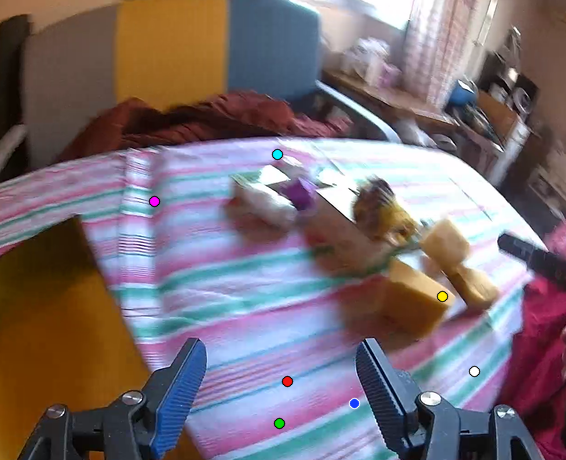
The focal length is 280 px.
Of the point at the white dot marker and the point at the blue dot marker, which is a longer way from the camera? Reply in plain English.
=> It's the point at the white dot marker.
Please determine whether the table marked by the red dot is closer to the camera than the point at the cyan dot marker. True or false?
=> true
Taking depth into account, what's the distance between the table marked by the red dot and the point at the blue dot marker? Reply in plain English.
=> Around 6 cm.
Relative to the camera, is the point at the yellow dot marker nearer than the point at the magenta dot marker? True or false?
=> true
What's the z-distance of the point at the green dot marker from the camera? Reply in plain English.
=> That's 18 cm.
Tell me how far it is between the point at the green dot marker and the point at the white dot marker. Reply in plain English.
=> The distance is about 23 cm.
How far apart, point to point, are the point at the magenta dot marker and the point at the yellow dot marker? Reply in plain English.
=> Straight line: 37 cm.
